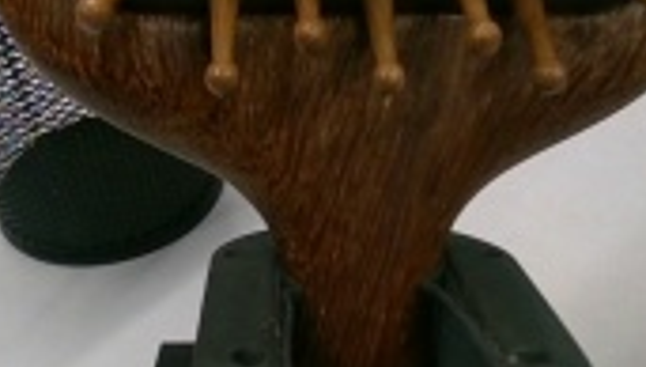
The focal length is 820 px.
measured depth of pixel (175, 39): 3.3 inches
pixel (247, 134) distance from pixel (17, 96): 6.5 inches
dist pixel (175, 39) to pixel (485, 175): 1.4 inches
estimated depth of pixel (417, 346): 3.6 inches
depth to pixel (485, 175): 3.5 inches
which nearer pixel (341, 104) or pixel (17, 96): Pixel (341, 104)
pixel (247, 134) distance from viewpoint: 3.4 inches
